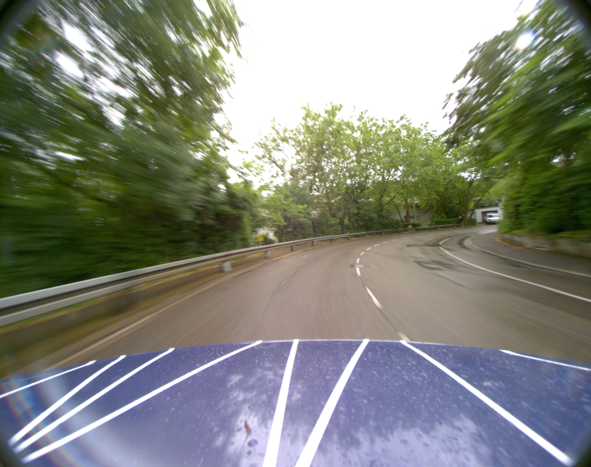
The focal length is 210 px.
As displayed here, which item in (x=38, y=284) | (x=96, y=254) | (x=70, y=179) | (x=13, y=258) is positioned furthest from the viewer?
(x=96, y=254)

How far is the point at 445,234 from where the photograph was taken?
81.1 ft

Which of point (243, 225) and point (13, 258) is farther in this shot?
point (243, 225)

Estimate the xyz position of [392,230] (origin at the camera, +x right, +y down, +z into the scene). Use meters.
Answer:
(14.32, -0.75, 30.96)

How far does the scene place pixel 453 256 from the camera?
1096 centimetres

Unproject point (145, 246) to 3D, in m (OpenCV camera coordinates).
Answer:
(-5.87, 0.40, 8.05)

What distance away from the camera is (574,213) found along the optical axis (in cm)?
835

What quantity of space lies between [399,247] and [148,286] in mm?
15834

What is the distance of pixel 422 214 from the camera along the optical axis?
175 ft

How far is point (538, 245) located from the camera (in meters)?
9.91

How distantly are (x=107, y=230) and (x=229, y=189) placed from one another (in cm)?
537

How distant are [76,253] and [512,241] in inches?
801

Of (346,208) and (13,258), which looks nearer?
(13,258)

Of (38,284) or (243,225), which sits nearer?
(38,284)

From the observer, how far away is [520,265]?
8.48m

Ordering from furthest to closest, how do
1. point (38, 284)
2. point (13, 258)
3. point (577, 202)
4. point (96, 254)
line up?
point (577, 202) → point (96, 254) → point (38, 284) → point (13, 258)

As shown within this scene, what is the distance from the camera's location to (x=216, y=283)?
6.57 meters

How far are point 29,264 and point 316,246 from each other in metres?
15.8

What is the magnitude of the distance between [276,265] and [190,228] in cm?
446

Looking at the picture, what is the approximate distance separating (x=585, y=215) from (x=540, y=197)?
112 inches

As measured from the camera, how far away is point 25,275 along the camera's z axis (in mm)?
4589

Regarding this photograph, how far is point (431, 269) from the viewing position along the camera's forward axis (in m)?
8.35

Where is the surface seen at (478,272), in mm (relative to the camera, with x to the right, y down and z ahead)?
(6616, 1331, 7530)
